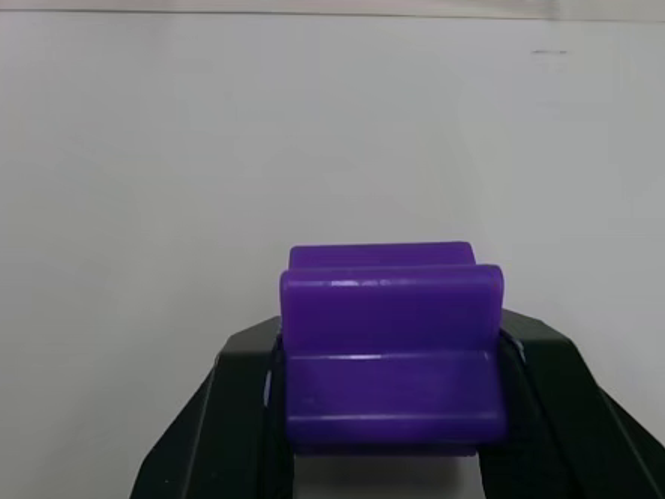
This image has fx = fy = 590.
[request] Where along the depth axis is the purple block located at <392, 337>, counting from the camera? Tell me briefly.
[reply] Depth: 8.0 centimetres.
[request] depth from camera for pixel <640, 462>
Tell me briefly.
[reply] Approximately 6.1 centimetres.
[request] How much further from the lens than pixel <188, 483> is pixel <553, 5>? Tell me briefly.
[reply] 17.5 centimetres, approximately.
[request] quick q: pixel <467, 214> farther from cam than pixel <563, 388>? Yes or no?
[reply] Yes.
[request] Find the depth of pixel <521, 447>. Tell me briefly.
[reply] Somewhere near 6.8 centimetres.
[request] Check whether the distance from the camera to pixel <463, 375> exceeds 10 centimetres. Yes or no?
[reply] No.
[request] Judging from the image, how far is pixel <467, 214> from the purple block located at <392, 337>? Tell me briefly.
[reply] That's roughly 7.8 centimetres.
